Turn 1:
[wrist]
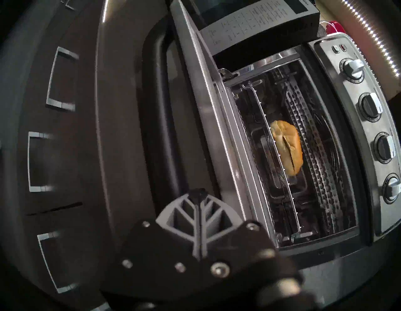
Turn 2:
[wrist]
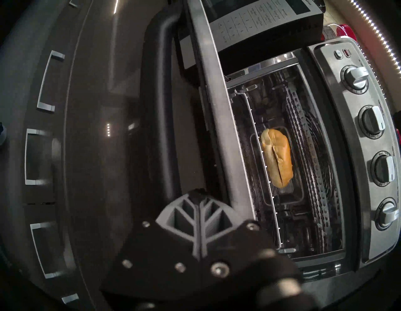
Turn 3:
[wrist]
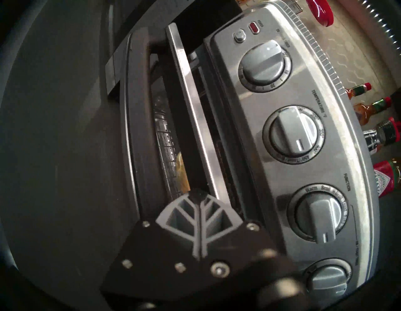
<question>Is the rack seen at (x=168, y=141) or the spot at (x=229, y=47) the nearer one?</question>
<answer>The spot at (x=229, y=47) is closer.</answer>
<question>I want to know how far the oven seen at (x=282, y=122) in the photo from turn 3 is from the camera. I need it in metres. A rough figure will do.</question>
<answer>Around 0.11 metres.</answer>
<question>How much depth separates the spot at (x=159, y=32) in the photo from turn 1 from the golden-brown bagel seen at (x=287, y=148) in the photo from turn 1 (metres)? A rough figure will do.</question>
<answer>Estimated 0.11 metres.</answer>
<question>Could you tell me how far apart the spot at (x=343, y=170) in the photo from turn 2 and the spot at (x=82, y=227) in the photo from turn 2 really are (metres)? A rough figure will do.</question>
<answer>Roughly 0.32 metres in a straight line.</answer>
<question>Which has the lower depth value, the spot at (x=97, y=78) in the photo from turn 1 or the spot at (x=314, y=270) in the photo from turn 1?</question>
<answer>the spot at (x=97, y=78) in the photo from turn 1</answer>
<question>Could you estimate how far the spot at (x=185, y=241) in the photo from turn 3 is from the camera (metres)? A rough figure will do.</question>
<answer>It's 0.07 metres away.</answer>
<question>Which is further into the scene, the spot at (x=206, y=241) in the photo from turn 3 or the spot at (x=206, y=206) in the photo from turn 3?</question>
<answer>The farther one is the spot at (x=206, y=206) in the photo from turn 3.</answer>
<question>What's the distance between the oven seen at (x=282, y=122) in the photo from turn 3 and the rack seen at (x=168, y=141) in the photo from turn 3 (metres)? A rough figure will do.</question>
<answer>0.26 metres</answer>
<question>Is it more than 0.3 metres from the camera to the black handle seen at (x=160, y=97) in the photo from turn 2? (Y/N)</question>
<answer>N</answer>
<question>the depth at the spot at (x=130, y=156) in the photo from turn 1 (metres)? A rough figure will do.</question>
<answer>It's about 0.13 metres away.</answer>
